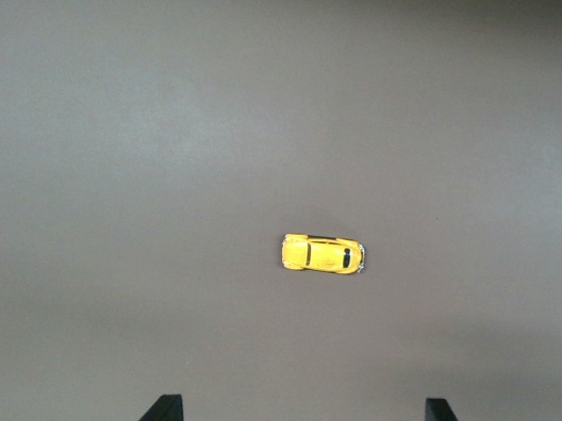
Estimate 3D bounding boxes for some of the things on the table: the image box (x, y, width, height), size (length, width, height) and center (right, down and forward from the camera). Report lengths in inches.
yellow toy car: [282, 234, 83, 40], [4.1, 1.8, 1.5], [2.2, 2.2, 21.3] in

